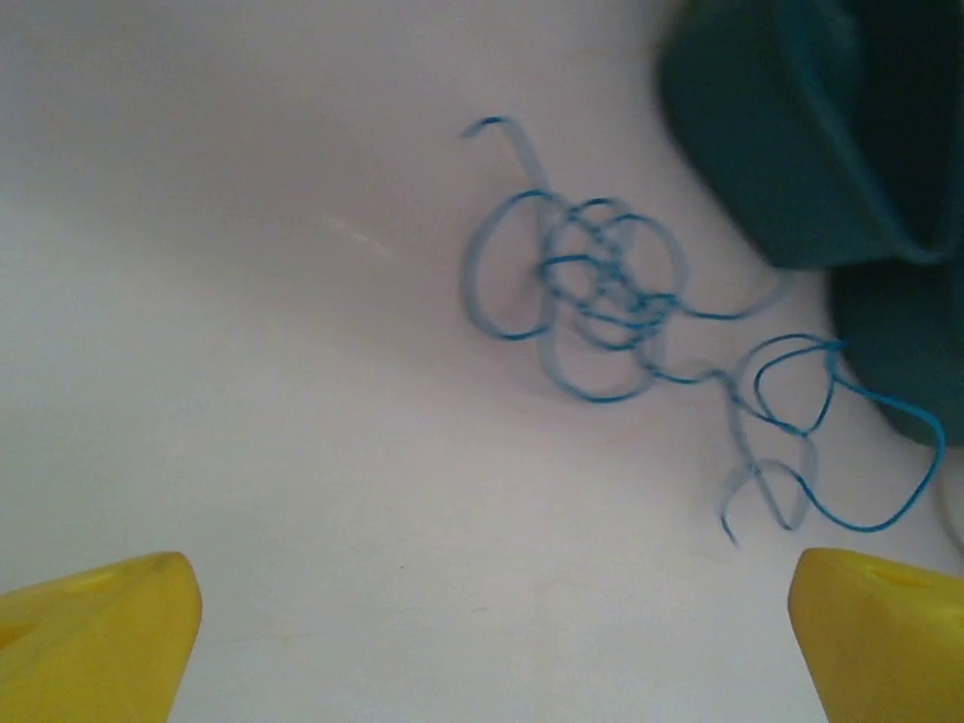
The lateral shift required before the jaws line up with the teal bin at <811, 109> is 11.8 centimetres right.
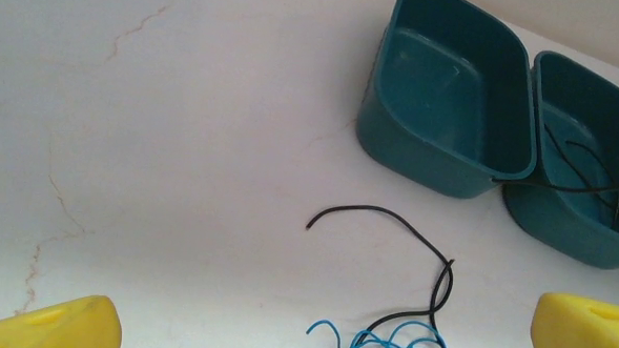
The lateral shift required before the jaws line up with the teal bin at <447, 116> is 13.7 centimetres right.
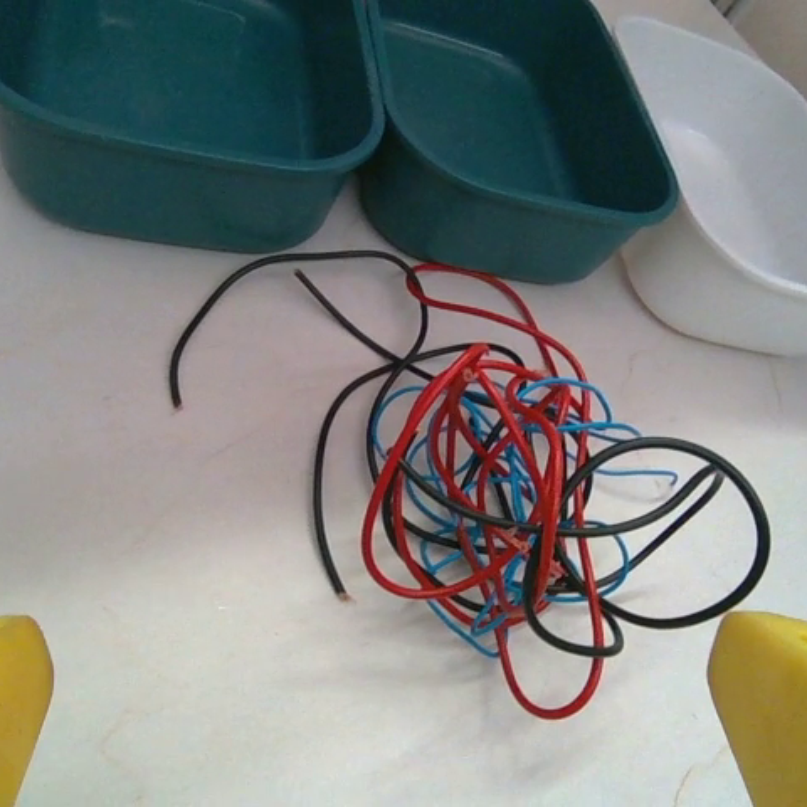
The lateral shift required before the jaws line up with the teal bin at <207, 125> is 8.6 centimetres left.
